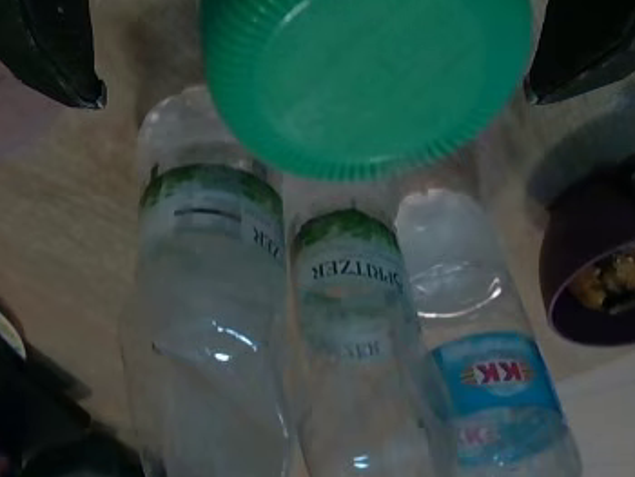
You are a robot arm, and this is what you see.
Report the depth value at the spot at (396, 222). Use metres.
The depth is 0.364 m.
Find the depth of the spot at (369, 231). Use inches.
Roughly 12.5 in from the viewpoint.
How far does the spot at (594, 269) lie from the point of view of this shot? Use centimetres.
The camera is 37.5 cm from the spot at (594, 269).
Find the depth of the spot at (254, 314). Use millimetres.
248 mm or so.
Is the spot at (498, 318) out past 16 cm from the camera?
yep
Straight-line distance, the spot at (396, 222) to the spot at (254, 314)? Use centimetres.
About 13.5 cm apart.
